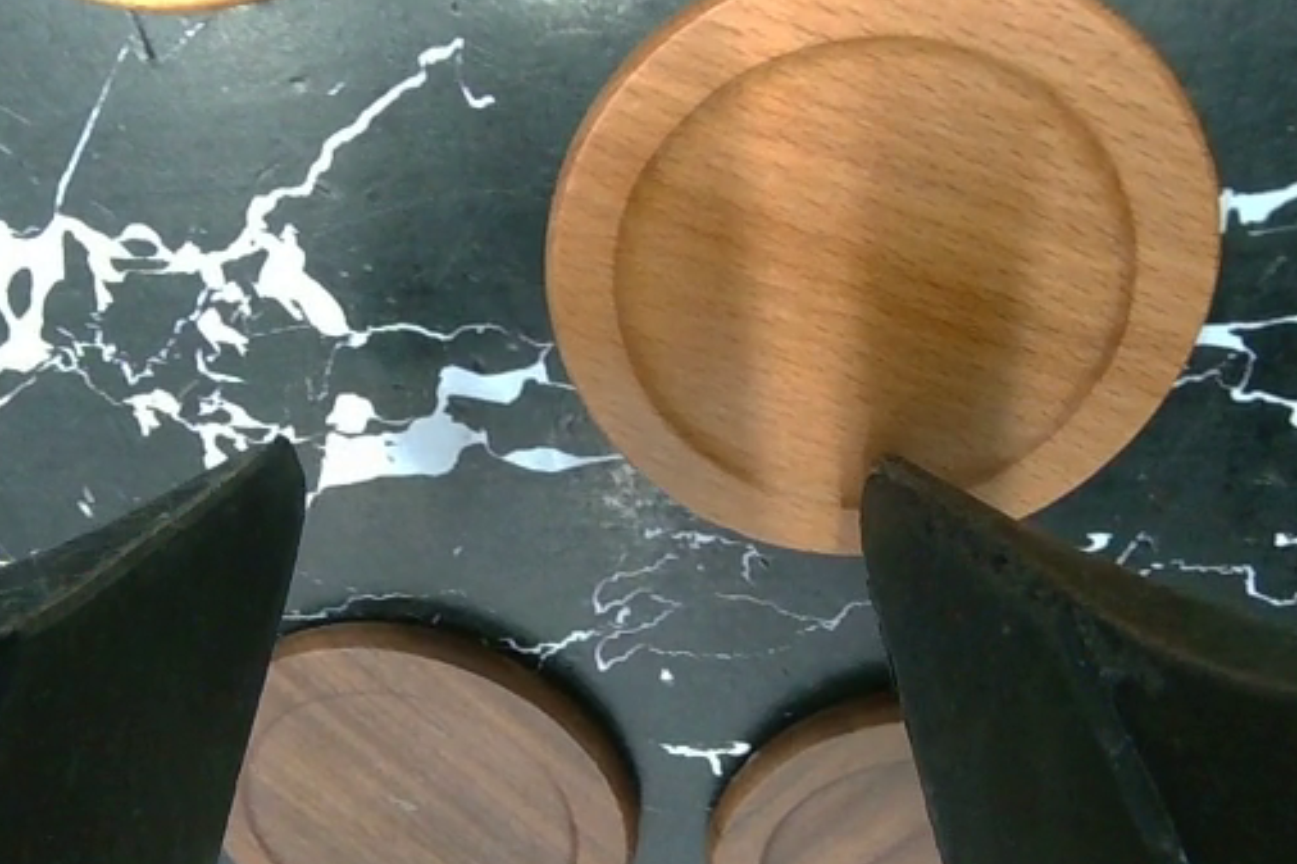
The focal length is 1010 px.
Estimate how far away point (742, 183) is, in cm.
13.4
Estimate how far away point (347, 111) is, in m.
0.15
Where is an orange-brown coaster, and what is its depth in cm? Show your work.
Pixel: (890, 203)
Endpoints: (552, 316), (1211, 166)
Size in pixels = √((1211 - 552)² + (316 - 166)²) = 676 px
Real size ≈ 8.7 cm
Distance from the camera = focal length × real size / size in pixels = 1010 × 8.7 / 676 = 13.0 cm
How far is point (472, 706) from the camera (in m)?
0.18
